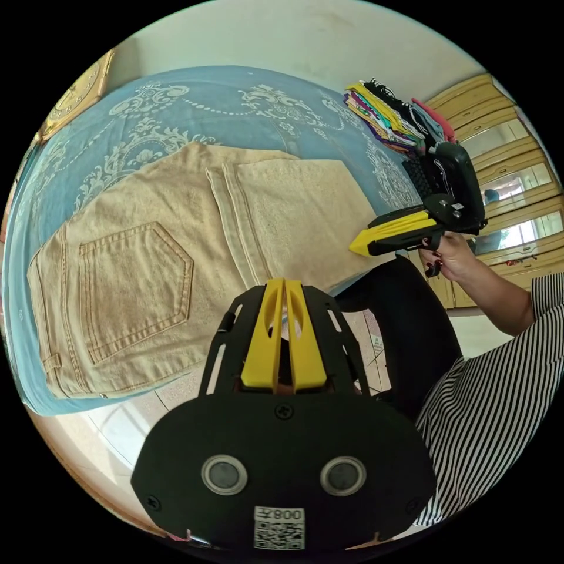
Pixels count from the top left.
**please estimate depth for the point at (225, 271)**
0.338 m

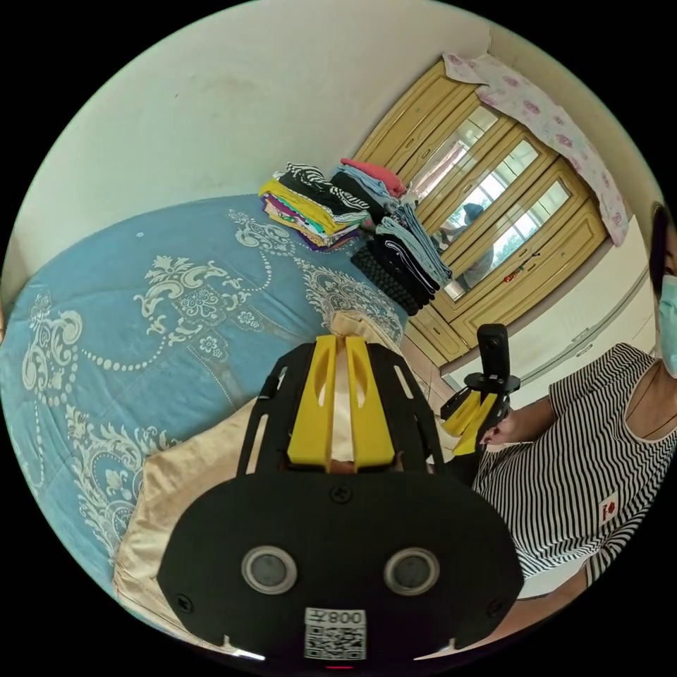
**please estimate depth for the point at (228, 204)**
1.076 m

